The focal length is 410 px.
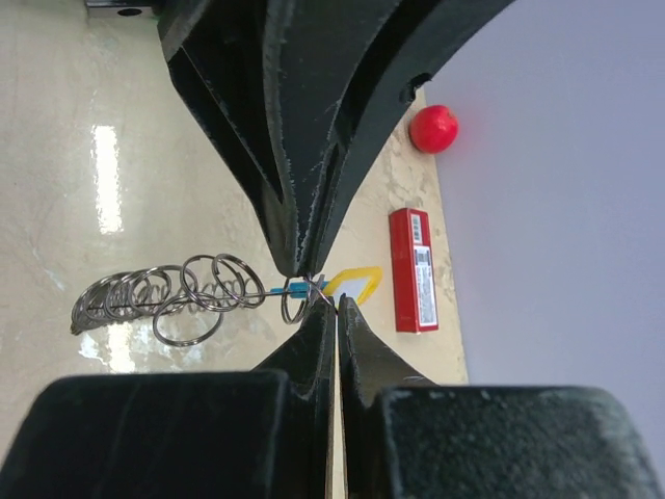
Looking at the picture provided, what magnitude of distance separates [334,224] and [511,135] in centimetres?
60.0

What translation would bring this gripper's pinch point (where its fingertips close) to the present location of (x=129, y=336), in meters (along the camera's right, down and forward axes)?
(-0.210, 0.062, 0.256)

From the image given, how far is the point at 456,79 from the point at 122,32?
1.701 ft

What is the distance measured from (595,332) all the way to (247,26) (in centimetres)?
61.1

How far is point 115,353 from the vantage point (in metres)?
0.40

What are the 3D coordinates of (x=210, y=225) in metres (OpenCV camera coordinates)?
(-0.151, -0.036, 0.472)

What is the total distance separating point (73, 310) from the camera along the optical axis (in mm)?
379

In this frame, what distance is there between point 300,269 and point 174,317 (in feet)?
1.12

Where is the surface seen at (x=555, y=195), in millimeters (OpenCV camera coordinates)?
(311, -87, 588)

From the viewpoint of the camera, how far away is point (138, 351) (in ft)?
1.34

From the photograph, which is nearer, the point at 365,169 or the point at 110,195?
the point at 365,169

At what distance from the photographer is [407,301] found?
611 millimetres

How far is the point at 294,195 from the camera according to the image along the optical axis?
4.23 inches

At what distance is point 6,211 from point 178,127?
0.19 meters

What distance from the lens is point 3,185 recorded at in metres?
0.36

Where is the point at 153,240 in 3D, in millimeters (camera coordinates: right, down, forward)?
(-199, -16, 432)

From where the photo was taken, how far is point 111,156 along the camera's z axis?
16.47 inches

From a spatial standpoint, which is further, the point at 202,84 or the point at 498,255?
the point at 498,255

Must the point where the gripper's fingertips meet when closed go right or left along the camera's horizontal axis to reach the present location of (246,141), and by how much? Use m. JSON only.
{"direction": "left", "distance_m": 0.025}

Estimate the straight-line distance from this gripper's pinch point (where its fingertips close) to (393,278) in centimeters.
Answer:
49.2

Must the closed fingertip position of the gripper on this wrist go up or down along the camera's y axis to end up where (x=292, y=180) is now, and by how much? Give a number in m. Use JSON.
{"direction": "up", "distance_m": 0.037}

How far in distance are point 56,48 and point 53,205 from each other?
16.0 cm

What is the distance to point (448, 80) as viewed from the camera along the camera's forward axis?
0.72 metres

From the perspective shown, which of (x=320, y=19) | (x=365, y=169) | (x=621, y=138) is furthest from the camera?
(x=621, y=138)

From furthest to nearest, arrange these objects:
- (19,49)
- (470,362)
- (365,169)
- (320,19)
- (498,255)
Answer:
(470,362)
(498,255)
(19,49)
(365,169)
(320,19)

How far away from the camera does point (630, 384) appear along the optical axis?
1.722 feet

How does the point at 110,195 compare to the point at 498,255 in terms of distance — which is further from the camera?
the point at 498,255
